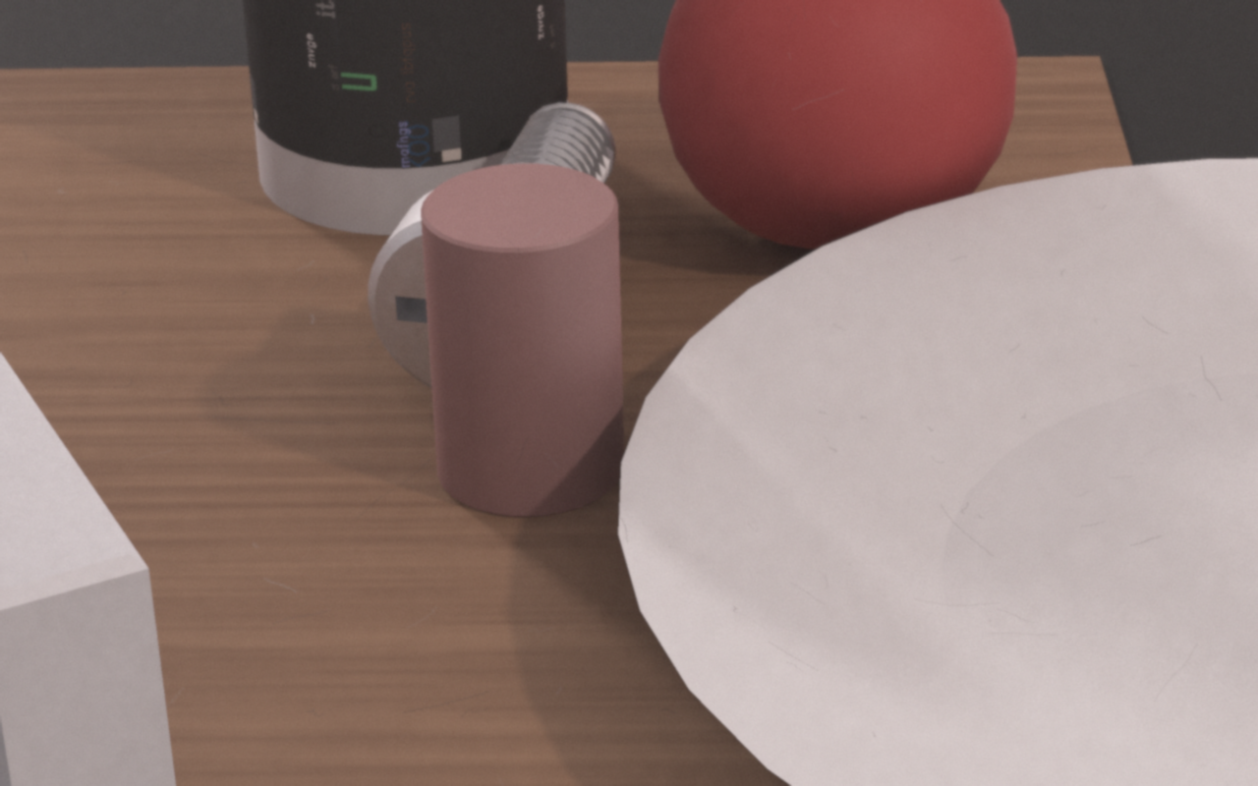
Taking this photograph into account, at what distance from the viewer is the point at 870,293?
523mm

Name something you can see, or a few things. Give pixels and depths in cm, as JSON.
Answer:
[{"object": "cylinder", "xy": [525, 338], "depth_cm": 47.5}]

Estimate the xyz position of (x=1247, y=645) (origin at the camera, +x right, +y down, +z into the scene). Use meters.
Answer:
(0.096, 0.039, 0.449)

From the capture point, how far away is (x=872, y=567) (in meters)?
0.463

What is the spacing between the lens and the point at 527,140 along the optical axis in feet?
1.838

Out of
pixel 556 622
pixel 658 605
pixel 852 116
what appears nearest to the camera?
pixel 658 605

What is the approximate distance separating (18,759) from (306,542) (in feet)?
0.923

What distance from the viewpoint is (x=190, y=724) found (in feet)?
1.455

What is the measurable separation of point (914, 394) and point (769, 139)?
0.064 m

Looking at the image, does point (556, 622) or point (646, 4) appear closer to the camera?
point (556, 622)

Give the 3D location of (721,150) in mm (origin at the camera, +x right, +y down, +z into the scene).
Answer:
(18, -46, 549)

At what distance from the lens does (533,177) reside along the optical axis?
49.0cm

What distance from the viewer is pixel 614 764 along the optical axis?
432 mm

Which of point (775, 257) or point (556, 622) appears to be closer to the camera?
point (556, 622)

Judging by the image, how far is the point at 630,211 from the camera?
1.950 ft

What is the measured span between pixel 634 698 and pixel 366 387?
0.363 feet

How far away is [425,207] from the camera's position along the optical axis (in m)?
0.481

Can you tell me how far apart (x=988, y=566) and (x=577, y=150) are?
136 mm
